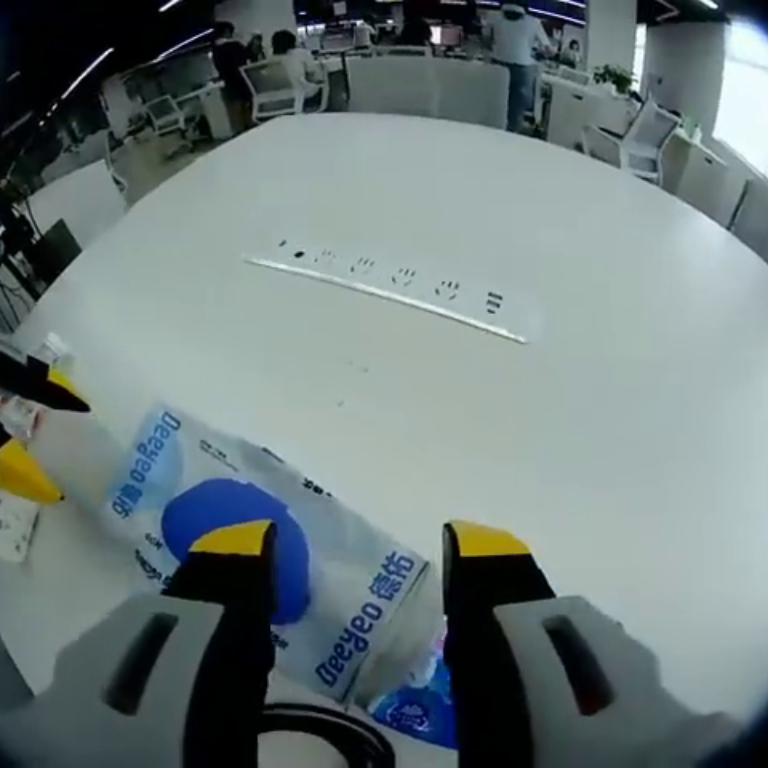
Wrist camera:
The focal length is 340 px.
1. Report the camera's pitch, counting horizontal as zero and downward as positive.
Around 59 deg.
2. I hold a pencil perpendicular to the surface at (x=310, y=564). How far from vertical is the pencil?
Around 1 deg.
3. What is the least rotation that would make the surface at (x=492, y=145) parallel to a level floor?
Around 0 deg.
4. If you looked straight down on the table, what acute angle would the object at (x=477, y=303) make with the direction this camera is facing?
Around 61 deg.
